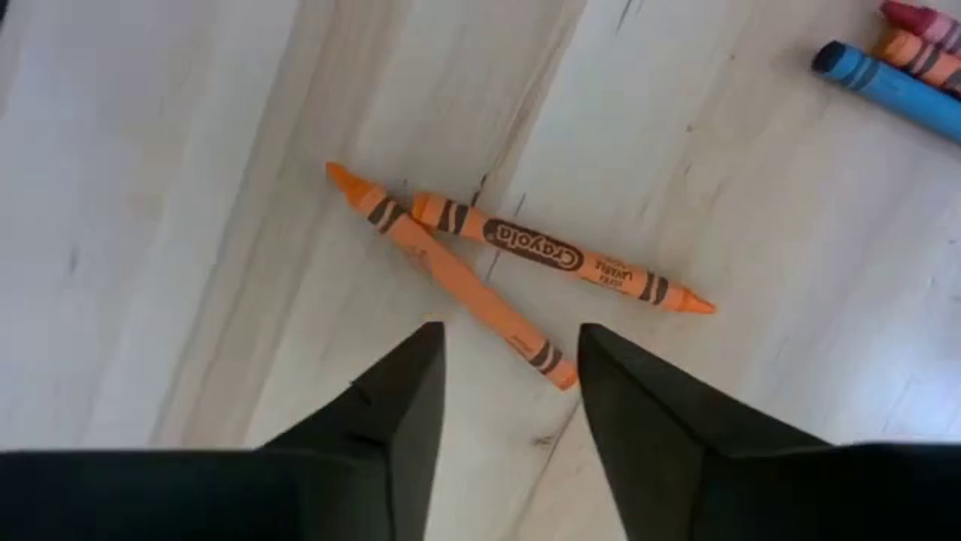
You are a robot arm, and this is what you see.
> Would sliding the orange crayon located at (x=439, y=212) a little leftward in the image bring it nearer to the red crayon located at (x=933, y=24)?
No.
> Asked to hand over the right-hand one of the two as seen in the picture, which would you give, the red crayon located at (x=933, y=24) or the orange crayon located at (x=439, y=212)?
The red crayon.
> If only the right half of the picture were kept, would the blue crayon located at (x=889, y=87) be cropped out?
No.
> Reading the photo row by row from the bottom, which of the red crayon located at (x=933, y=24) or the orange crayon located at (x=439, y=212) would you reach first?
The orange crayon.
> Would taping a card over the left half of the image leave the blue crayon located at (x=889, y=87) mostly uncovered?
Yes.
